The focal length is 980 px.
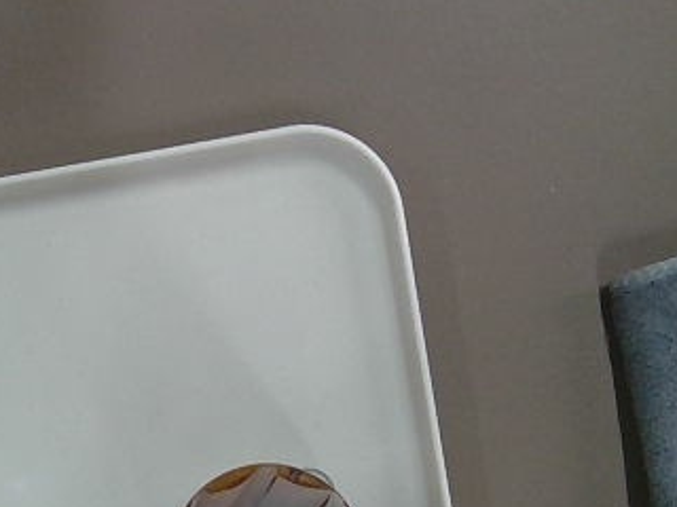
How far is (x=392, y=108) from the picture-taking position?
1.188 feet

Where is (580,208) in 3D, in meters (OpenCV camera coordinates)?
(0.086, -0.016, 0.366)

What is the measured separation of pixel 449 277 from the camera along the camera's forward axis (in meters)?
0.361

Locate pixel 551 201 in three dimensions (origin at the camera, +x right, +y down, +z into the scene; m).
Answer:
(0.075, -0.018, 0.365)

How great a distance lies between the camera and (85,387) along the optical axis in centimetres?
34.8

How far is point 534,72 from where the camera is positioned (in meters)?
0.366

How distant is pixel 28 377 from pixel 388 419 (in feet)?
0.435

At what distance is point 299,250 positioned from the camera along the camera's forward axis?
35.7 cm

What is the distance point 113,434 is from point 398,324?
0.112 m

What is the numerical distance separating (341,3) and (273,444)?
161mm

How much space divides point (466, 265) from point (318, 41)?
0.097 meters

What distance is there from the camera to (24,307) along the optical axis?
348mm

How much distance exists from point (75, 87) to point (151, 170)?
0.134 feet

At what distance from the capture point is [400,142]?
0.362m

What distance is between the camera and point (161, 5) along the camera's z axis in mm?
357

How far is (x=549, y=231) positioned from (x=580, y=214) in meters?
0.013

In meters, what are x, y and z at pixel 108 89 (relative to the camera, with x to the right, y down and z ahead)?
(-0.083, -0.060, 0.355)

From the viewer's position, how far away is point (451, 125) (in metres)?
0.364
